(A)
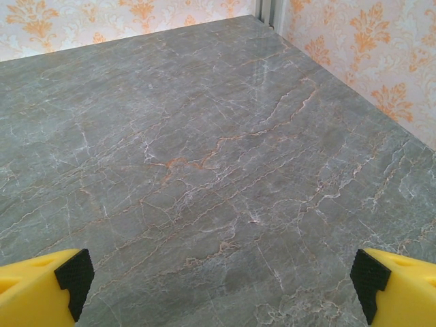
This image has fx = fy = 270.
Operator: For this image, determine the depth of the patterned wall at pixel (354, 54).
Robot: 13.2 inches
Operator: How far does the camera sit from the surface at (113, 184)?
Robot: 8.1 inches
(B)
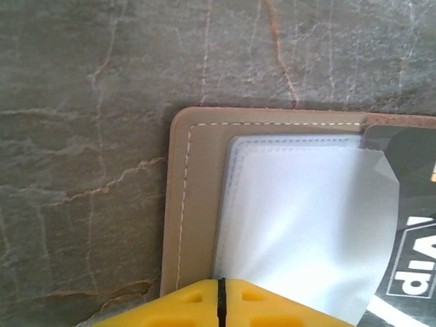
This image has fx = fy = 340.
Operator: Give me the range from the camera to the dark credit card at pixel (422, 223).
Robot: 4.0 inches
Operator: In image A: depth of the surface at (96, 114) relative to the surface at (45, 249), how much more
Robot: 3.6 inches
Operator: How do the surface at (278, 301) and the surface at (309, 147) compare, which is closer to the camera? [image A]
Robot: the surface at (278, 301)
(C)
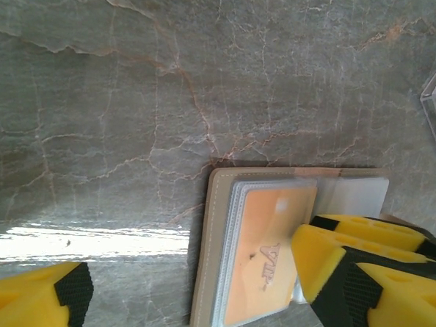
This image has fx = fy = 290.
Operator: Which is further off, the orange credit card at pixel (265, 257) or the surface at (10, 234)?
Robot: the orange credit card at pixel (265, 257)
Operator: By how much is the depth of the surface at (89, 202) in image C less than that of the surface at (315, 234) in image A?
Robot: 2.0 inches
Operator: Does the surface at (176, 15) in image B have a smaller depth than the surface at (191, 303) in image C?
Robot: yes
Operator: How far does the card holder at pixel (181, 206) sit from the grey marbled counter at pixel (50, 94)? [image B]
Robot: 1.5 inches
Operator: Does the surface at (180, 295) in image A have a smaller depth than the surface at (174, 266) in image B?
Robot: no
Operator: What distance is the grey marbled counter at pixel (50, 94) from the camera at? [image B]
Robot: 2.5 inches
